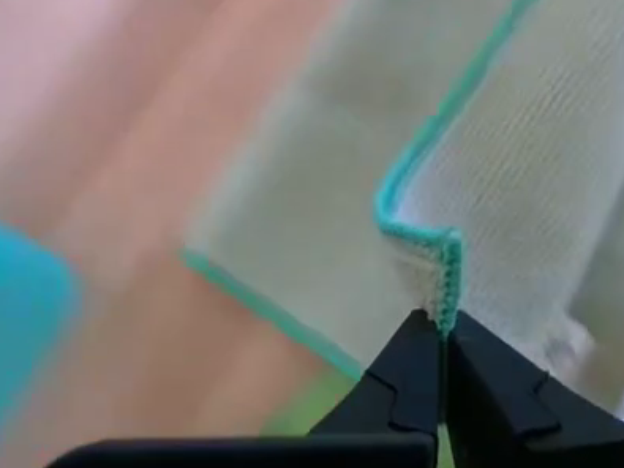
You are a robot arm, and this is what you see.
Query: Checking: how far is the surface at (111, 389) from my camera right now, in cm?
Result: ~20.5 centimetres
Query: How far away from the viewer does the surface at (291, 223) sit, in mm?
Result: ~208 millimetres
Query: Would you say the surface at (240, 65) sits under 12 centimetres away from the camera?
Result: no
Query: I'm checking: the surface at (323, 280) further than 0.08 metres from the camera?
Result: yes
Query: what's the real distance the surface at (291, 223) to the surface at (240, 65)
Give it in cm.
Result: ~7.9 centimetres
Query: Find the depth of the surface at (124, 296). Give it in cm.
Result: ~21.5 centimetres
